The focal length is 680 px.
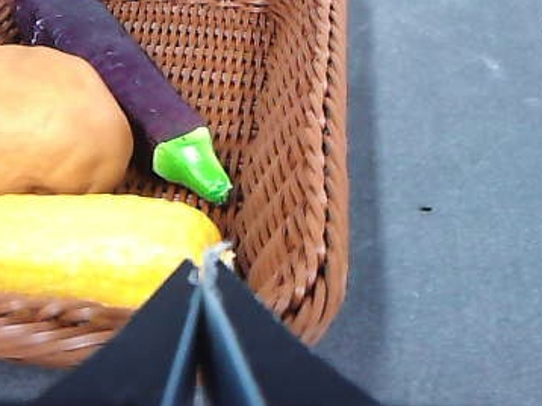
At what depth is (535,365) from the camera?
0.811 feet

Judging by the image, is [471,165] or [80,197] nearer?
[80,197]

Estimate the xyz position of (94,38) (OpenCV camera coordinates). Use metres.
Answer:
(-0.076, -0.071, 0.287)

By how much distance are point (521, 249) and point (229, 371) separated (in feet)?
0.69

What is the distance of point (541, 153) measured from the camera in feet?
1.06

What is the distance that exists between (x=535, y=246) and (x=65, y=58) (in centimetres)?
19.7

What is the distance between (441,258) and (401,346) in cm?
4.5

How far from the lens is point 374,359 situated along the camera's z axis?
0.24 metres

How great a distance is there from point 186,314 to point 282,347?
17mm

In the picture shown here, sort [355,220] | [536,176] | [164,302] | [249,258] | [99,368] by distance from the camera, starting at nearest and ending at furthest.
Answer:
[99,368] < [164,302] < [249,258] < [355,220] < [536,176]

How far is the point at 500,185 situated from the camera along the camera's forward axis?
0.31 m

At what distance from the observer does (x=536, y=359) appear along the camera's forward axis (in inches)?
9.81

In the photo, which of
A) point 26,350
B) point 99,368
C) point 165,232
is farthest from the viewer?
point 165,232

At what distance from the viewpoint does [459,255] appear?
27.9cm

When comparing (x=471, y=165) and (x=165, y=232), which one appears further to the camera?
(x=471, y=165)

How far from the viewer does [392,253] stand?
0.28 meters

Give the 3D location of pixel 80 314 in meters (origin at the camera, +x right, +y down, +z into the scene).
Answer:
(-0.049, 0.029, 0.177)

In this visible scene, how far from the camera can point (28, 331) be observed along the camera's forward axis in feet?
0.57

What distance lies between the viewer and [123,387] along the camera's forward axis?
83 mm

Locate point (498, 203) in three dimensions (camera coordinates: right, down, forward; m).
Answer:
(0.095, 0.000, 0.300)

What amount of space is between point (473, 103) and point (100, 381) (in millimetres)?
299

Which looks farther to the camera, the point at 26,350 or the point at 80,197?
the point at 80,197

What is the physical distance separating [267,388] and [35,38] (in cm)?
26.2
